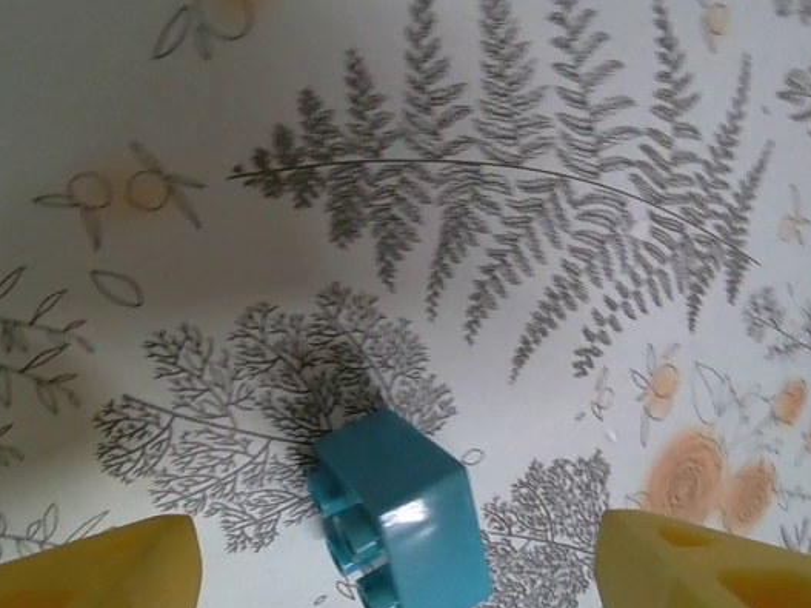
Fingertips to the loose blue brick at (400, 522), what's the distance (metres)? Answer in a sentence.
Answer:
Distance is 0.010 metres.
